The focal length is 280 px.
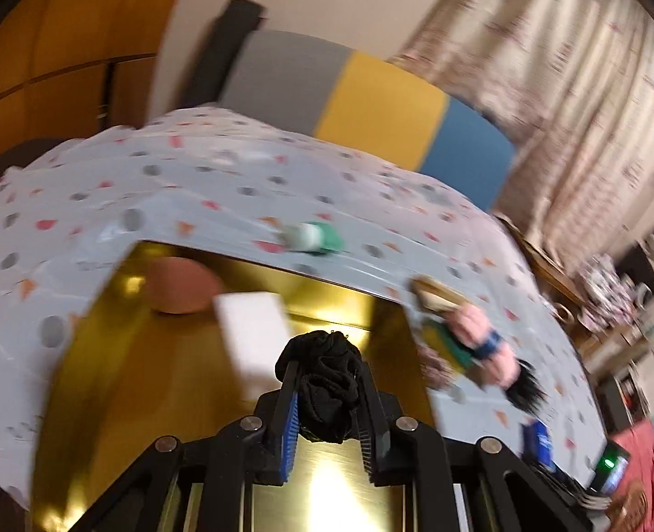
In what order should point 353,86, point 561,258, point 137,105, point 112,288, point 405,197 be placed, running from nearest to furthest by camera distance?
point 112,288, point 405,197, point 353,86, point 137,105, point 561,258

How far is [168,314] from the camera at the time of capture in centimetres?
22.4

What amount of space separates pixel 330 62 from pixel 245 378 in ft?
3.247

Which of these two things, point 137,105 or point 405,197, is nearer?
point 405,197

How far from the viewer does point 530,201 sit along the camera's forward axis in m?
1.008

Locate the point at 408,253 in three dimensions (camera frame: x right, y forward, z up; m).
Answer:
(0.145, 0.490, 0.024)

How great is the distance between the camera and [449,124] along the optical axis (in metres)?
0.869

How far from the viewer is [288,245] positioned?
13.88 inches

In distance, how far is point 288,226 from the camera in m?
0.357

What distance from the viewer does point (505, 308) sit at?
1.655 feet

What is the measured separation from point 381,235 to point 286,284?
285 mm

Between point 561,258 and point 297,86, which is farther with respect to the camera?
point 561,258

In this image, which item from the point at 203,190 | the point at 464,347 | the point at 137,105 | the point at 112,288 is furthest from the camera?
the point at 137,105

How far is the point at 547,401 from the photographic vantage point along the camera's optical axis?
1.143 ft

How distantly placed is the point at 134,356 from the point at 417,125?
1.014 m

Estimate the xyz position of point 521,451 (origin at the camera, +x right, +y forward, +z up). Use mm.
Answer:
(269, 251, -244)

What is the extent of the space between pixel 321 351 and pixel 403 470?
0.067m

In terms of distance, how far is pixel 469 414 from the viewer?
27.2 cm

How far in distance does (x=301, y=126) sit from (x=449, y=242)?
2.047 feet

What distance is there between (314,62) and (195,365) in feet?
3.212

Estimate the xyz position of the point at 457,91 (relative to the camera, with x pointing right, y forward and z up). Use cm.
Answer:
(51.6, 89.0, 71.7)

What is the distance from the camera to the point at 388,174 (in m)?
0.837

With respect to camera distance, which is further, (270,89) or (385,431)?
(270,89)
